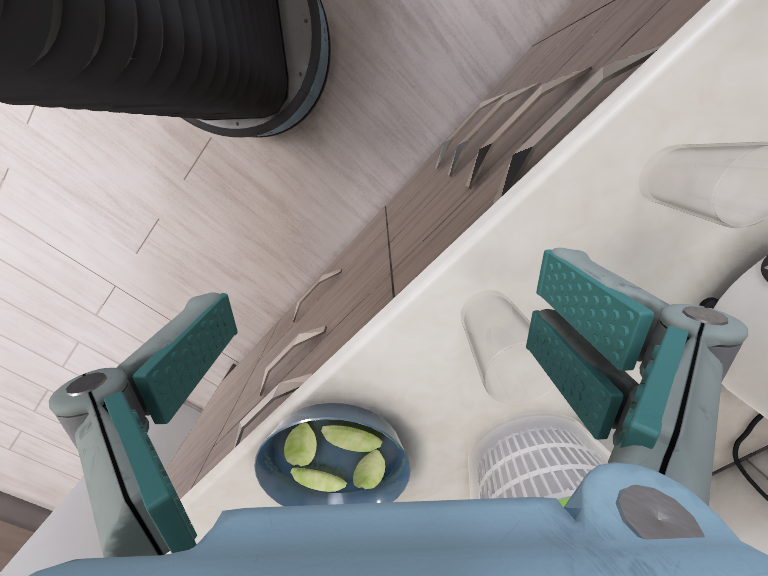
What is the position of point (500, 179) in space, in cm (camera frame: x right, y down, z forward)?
(16.4, -15.3, 45.6)

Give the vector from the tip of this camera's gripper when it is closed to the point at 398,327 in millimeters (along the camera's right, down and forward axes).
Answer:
(18, 41, 267)

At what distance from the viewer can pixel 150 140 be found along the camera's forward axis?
111.9 cm

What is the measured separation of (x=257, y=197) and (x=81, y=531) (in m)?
1.290

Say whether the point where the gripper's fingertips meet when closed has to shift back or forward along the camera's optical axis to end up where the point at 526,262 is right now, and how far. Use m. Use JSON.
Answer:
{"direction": "forward", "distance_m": 0.232}

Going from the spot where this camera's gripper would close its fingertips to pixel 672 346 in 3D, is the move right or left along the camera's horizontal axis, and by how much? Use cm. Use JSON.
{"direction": "right", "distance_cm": 5.9}

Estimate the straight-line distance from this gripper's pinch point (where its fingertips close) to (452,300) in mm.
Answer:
265

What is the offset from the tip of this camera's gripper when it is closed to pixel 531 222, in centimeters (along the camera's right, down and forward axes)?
(15.7, -7.7, 21.2)

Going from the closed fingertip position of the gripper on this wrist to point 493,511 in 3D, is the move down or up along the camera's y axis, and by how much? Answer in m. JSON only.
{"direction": "down", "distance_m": 0.020}

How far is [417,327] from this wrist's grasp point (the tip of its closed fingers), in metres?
0.274

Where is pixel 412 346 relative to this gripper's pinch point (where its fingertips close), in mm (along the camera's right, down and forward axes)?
(36, 67, 279)

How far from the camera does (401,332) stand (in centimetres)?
40.0

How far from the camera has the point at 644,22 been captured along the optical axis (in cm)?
42.3

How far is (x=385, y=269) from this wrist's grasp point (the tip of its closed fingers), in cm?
47.6

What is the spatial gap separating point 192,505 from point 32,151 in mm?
1367

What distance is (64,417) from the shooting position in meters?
0.074

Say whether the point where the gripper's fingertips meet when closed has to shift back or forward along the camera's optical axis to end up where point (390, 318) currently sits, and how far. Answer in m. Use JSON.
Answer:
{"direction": "forward", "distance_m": 0.262}

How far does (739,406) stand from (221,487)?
2.595 feet

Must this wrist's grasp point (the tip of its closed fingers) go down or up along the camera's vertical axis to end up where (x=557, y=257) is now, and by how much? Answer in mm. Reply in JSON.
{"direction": "up", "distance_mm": 18}

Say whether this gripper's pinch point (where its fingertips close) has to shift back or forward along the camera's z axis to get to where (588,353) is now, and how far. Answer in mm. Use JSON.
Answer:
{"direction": "back", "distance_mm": 26}
